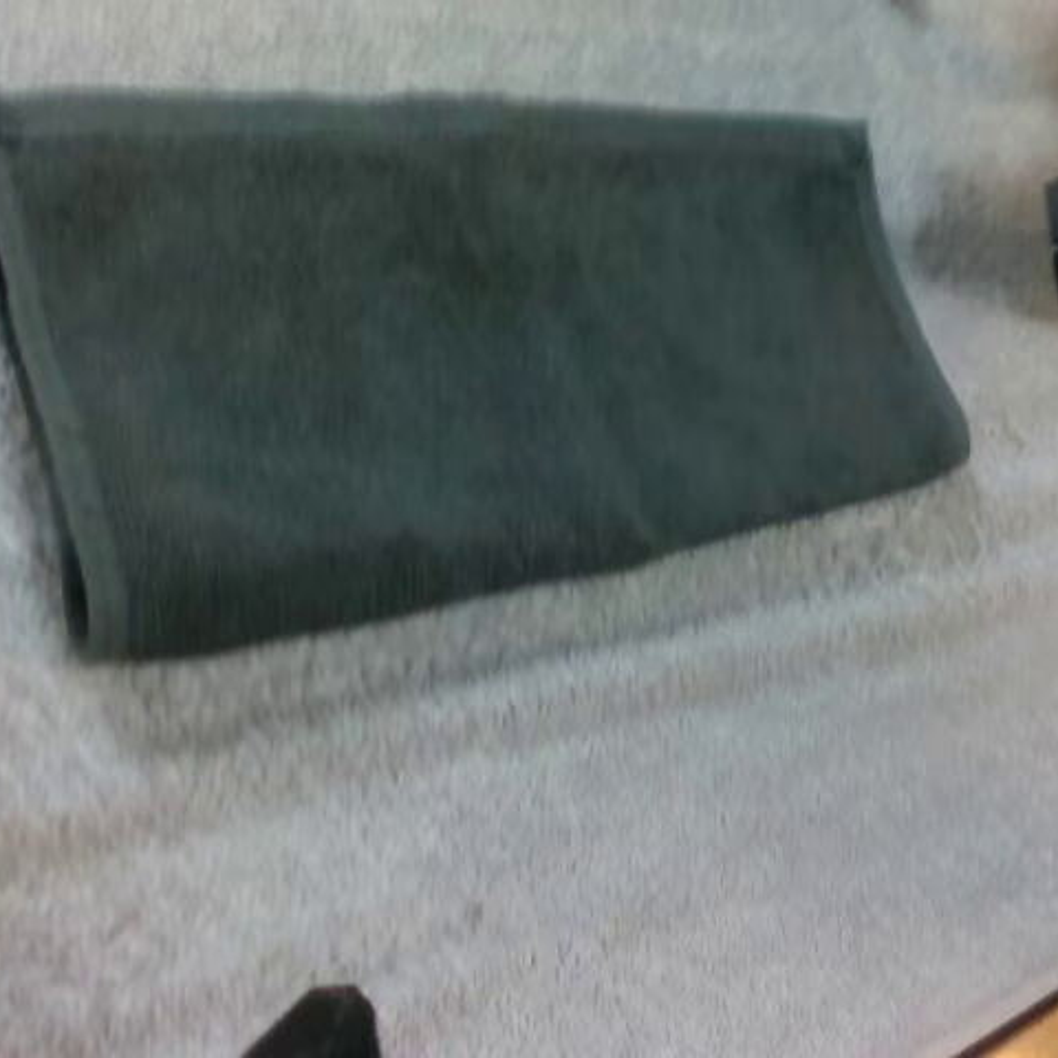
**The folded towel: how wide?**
143 mm.

